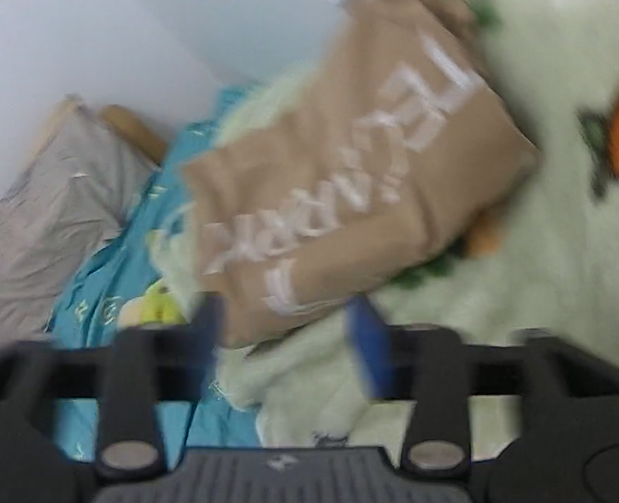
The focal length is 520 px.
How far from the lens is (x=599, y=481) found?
5.2 cm

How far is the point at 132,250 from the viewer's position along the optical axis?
3.863 feet

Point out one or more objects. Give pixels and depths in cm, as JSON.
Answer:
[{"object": "grey pillow", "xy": [43, 223], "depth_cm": 124.7}]

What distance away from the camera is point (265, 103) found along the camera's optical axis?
0.496 meters

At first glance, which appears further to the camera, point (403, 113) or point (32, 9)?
point (32, 9)

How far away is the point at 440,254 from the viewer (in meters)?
0.292

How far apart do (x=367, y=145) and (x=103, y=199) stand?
114.1 cm

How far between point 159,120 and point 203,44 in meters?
0.290

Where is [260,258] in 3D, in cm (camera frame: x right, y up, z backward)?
(-3.1, -0.5, -32.6)

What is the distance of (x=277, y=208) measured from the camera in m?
0.329

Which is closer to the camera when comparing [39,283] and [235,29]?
[235,29]

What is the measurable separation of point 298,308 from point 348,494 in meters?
0.260

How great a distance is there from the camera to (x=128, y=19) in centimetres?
135.4

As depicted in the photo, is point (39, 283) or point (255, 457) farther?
point (39, 283)

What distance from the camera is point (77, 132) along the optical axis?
50.36 inches

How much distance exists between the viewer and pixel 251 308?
331 mm

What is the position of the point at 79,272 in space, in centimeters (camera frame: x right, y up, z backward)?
(-57.3, -6.6, -122.8)

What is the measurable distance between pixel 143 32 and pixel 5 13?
424 millimetres
